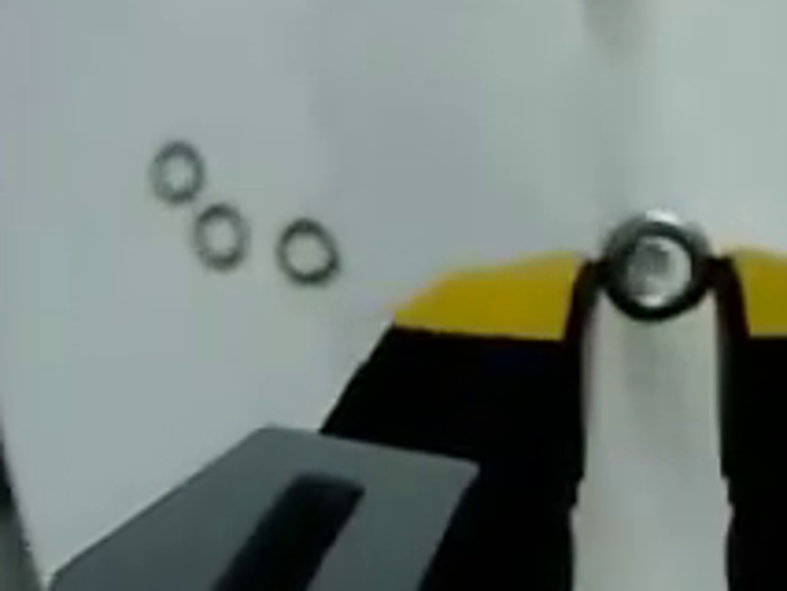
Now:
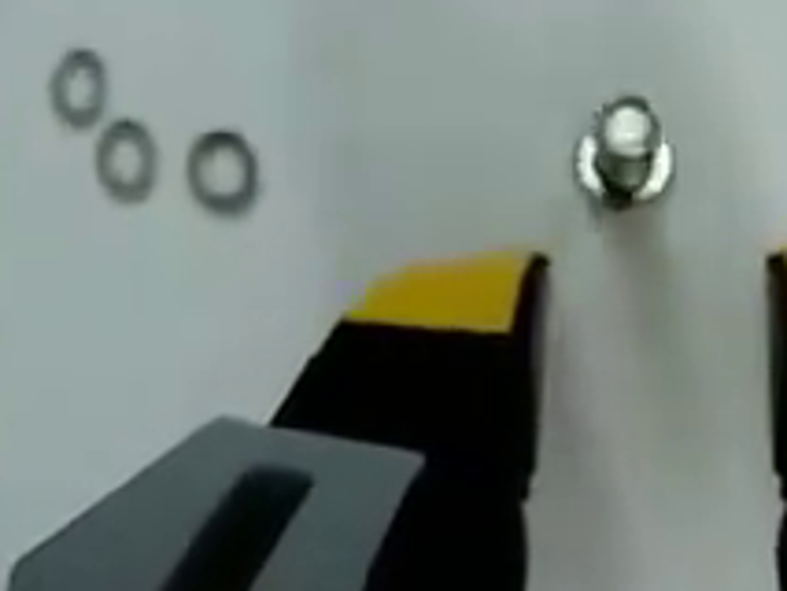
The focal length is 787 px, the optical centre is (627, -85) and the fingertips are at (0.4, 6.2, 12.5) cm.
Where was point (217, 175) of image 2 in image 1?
[301, 255]
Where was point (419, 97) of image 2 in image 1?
[472, 207]
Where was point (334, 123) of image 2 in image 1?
[400, 227]
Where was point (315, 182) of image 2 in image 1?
[387, 268]
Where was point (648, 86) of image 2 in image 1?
[665, 209]
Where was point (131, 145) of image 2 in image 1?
[225, 225]
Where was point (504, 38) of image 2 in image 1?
[543, 166]
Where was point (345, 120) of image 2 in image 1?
[409, 226]
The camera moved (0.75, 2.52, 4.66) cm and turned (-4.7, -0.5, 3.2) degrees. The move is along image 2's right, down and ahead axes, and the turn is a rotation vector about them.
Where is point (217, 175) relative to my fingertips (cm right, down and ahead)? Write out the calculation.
Match in image 1: (301, 255)
Lens distortion: too large to triangulate
Estimated depth ≈ 15.0 cm
Right of the camera ≈ -9.1 cm
Down from the camera ≈ 5.7 cm
Offset = (right, down, depth) - fingertips = (-9.1, 5.7, 15.0) - (0.4, 6.2, 12.5) = (-9.5, -0.5, 2.5) cm
Between the fingers? no
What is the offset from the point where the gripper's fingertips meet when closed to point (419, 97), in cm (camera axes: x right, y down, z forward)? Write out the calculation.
Match in image 1: (472, 207)
Lens distortion: significant, but it mostly cancels in the depth
Without the rotation = (472, 207) rotated by (4.7, 0.5, -3.2) degrees = (497, 143)
Shift in x = 497 - 419 = 78 px
Pixels from centre = 497 - 627 = -130 px
Depth = (focal length × move right - pixels from centre × move ahead) / shift = (787 × 0.75 - (-130) × 4.66) / 78 = (590.25 - (-605.8)) / 78 = 1196.05 / 78 = 15.3 cm
Right of the camera ≈ -4.3 cm
Down from the camera ≈ 3.7 cm
Offset = (right, down, depth) - fingertips = (-4.3, 3.7, 15.3) - (0.4, 6.2, 12.5) = (-4.7, -2.5, 2.8) cm
Between the fingers? no
